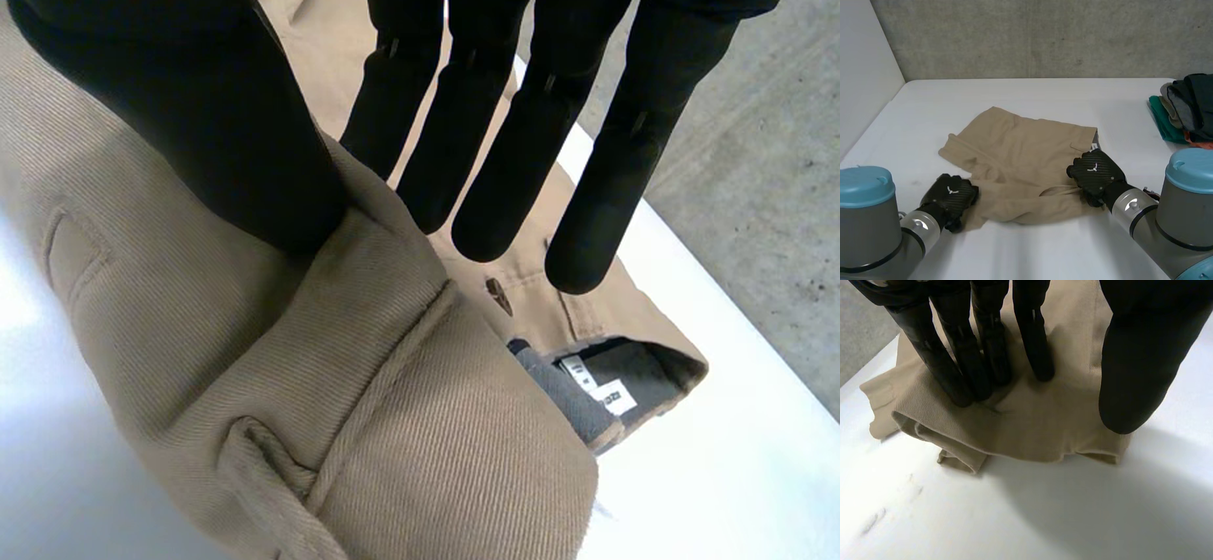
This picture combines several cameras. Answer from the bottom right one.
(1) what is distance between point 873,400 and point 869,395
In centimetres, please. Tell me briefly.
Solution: Approximately 0.9 cm.
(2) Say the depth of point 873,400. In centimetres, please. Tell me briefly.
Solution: Close to 27.1 cm.
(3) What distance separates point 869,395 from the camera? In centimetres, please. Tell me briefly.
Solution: About 27.3 cm from the camera.
